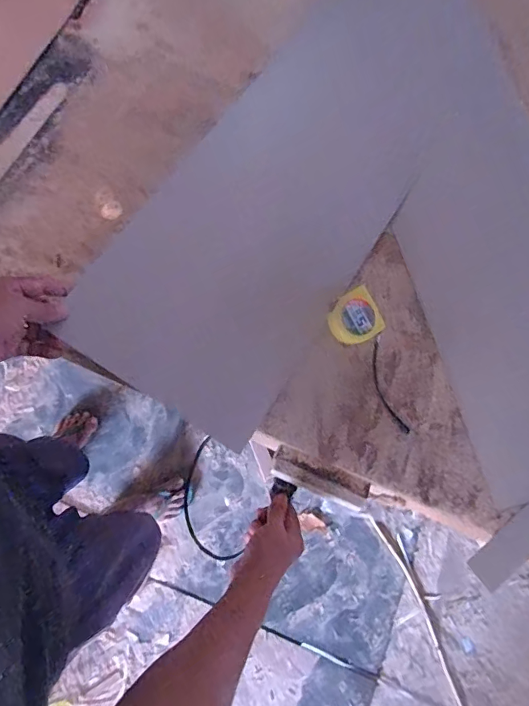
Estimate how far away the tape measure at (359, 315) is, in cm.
60.4
